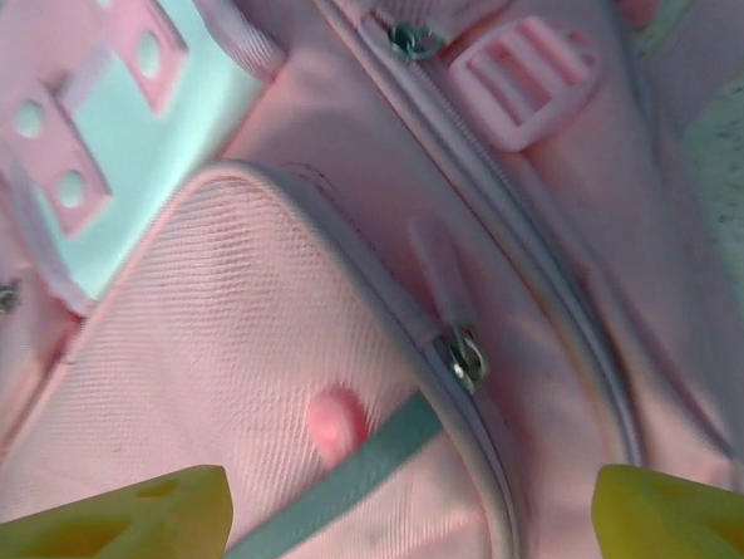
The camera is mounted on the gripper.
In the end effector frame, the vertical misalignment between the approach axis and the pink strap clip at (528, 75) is 70 millimetres up.
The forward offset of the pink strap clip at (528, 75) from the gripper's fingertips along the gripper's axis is 80 millimetres.
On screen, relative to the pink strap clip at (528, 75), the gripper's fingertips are lower.
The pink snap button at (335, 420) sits 33 millimetres from the gripper's fingertips.
